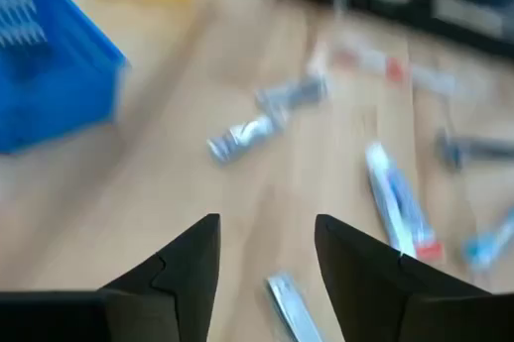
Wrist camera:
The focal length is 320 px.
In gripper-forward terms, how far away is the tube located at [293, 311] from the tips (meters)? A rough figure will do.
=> About 0.06 meters.
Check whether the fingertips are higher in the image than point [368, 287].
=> Yes.
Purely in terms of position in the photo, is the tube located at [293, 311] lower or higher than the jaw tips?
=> The tube located at [293, 311] is lower in the photo.
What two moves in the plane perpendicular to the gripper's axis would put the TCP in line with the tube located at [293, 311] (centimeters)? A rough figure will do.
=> Move 2 centimeters to the right and 9 centimeters down.
